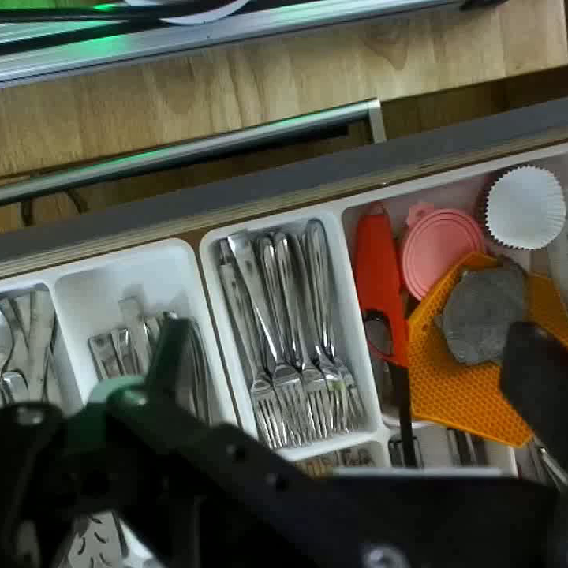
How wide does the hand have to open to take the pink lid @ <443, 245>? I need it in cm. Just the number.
8.2
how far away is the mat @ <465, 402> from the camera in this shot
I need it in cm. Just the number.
54.1
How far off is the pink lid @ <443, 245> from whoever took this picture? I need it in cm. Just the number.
54.0
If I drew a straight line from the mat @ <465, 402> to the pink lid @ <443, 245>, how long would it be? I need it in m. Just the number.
0.148
